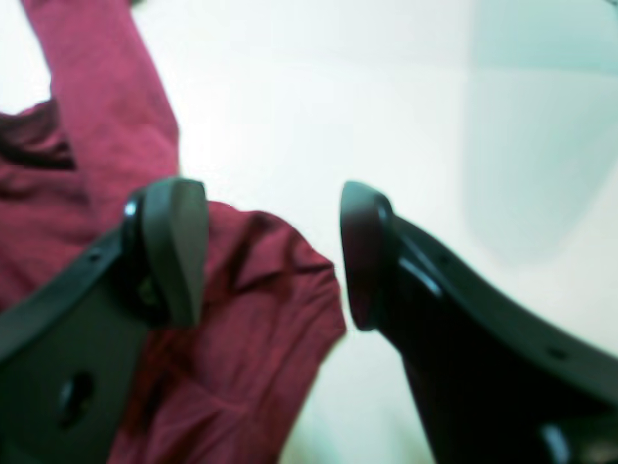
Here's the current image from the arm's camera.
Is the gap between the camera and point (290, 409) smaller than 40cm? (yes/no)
Yes
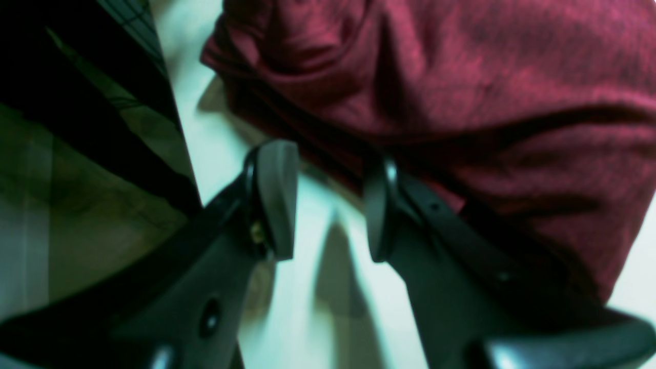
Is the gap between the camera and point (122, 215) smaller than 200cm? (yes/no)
Yes
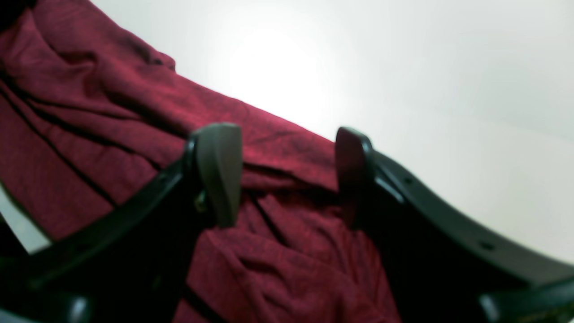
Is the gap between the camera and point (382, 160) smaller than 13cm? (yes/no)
Yes
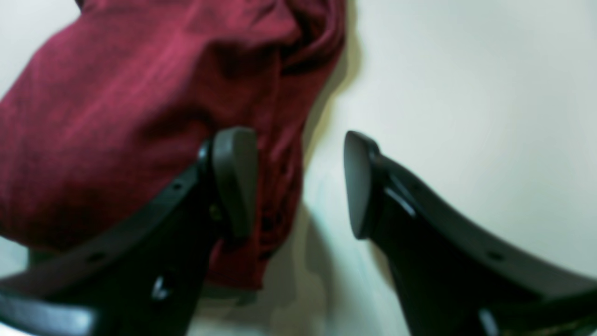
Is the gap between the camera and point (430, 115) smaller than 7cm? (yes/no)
No
